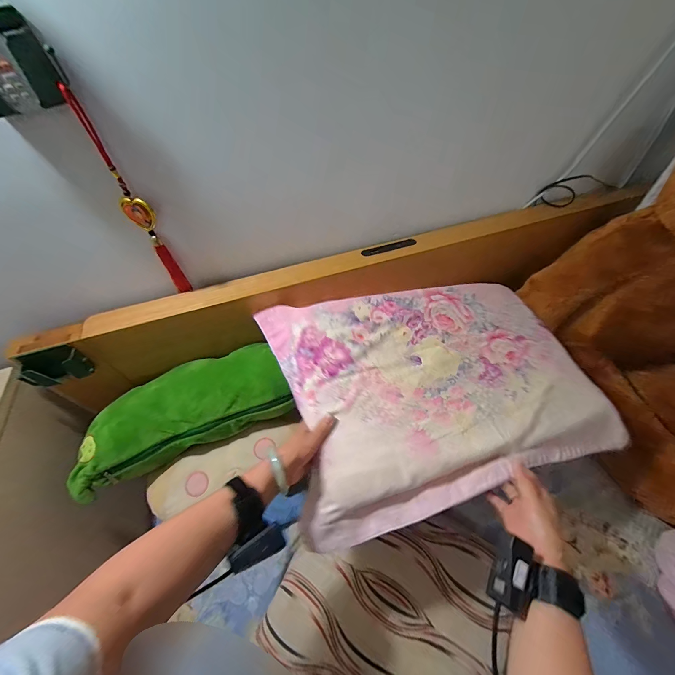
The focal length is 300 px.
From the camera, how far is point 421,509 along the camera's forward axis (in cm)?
46.5

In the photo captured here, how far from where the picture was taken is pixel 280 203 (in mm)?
850

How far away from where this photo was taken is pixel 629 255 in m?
0.664

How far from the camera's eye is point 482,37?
0.917m

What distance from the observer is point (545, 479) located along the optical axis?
0.750 metres

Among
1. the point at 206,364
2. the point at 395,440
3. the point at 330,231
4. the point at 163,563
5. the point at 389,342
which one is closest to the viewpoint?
the point at 163,563

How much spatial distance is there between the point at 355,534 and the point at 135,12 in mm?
902

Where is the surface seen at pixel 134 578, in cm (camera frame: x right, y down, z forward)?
(-19.6, 23.4, 29.5)

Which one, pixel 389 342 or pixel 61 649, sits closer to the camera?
pixel 61 649

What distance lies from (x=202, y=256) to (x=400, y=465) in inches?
22.87

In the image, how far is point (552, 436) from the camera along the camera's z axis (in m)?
0.528

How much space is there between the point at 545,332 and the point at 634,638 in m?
0.597

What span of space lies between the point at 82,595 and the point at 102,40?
69.9 cm

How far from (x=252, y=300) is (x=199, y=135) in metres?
0.343

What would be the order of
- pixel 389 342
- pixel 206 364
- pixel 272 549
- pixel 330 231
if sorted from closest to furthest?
pixel 272 549
pixel 389 342
pixel 206 364
pixel 330 231

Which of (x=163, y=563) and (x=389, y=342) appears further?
(x=389, y=342)

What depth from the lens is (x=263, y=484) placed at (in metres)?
0.412

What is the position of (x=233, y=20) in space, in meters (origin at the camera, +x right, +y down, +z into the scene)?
(-0.220, -0.672, 0.645)

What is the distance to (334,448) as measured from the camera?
0.480m

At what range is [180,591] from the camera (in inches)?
12.84

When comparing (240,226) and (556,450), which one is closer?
(556,450)

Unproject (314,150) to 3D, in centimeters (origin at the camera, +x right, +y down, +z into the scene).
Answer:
(-6.6, -53.8, 87.5)

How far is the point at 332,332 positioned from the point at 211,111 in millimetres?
532
